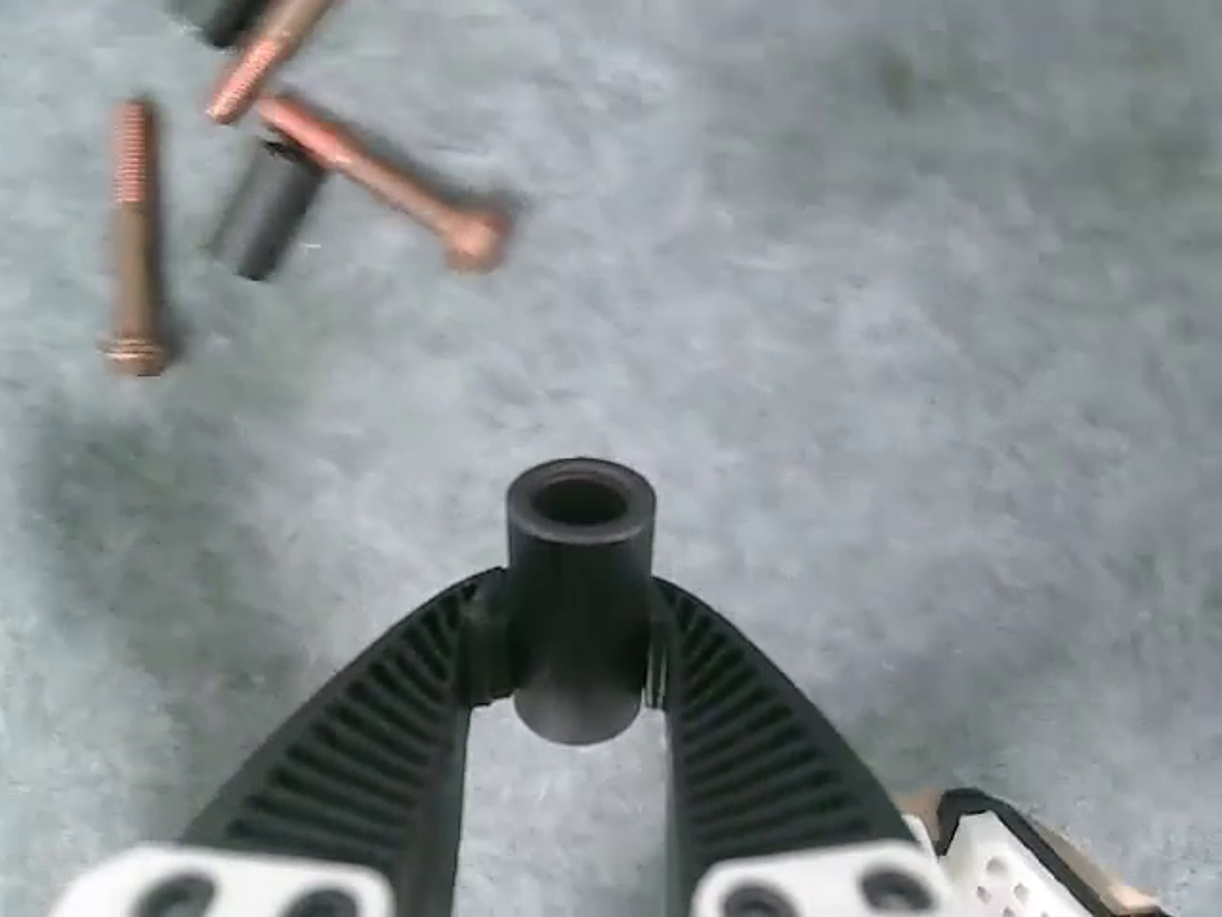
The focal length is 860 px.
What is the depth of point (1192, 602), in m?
0.238
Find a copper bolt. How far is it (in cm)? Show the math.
Pixel: (134, 348)
Edge pixels: (134, 100), (134, 375)
Size in pixels = 375 - 100 = 275 px
Actual size ≈ 7.5 cm
Distance from the camera = focal length · actual size / size in pixels = 860 · 7.5 / 275 = 23.5 cm
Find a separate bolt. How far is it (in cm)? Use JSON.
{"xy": [277, 46], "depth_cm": 22.5}
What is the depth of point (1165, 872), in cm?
25.8
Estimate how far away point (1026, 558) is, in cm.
24.1
